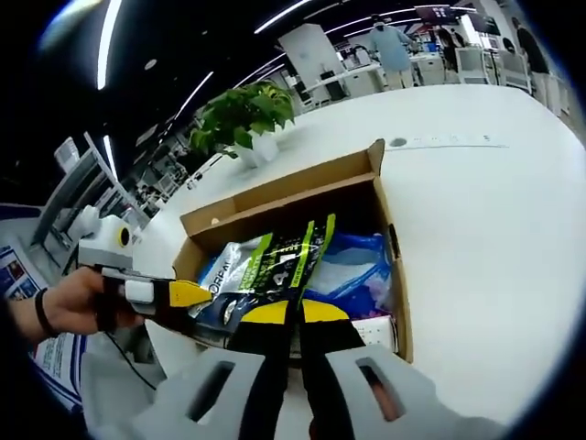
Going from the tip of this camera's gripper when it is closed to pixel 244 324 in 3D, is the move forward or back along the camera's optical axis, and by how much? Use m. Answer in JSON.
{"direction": "back", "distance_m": 0.048}

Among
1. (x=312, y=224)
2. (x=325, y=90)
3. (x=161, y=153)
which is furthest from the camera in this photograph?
(x=161, y=153)

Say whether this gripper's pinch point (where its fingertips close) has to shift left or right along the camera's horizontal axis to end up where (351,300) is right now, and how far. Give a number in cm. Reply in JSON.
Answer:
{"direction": "right", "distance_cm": 3.2}

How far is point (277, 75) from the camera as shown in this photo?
453.8 centimetres

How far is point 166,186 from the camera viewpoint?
445.6 centimetres

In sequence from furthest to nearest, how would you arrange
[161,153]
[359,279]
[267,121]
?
1. [161,153]
2. [267,121]
3. [359,279]

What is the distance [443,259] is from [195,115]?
6.40 m

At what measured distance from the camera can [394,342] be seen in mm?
87

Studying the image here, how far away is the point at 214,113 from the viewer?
0.47 meters

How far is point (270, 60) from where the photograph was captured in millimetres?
4242

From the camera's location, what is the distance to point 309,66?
4.04m

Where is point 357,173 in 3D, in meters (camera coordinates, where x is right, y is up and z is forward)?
(0.107, 0.073, 0.306)

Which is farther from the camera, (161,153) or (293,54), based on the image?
(161,153)

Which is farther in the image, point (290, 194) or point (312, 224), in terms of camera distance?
point (290, 194)

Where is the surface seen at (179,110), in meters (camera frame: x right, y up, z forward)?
(-3.444, 3.198, 4.399)

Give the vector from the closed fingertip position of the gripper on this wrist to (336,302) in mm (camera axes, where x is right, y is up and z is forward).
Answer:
(21, -9, 6)

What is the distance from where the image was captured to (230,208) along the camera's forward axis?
0.40 m

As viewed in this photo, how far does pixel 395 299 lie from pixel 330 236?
3.05 inches

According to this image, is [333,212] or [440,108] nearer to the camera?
[333,212]

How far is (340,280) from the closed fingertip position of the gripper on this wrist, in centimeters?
3.1

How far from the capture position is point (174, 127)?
460.3 centimetres

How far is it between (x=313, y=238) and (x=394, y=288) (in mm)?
79

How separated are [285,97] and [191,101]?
227.97 inches

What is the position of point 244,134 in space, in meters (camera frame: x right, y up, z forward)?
(-0.135, 0.228, 0.488)

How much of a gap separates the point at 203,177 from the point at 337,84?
3.89 meters

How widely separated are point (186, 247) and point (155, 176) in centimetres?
607.0

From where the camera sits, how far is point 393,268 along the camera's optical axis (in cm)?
11.7
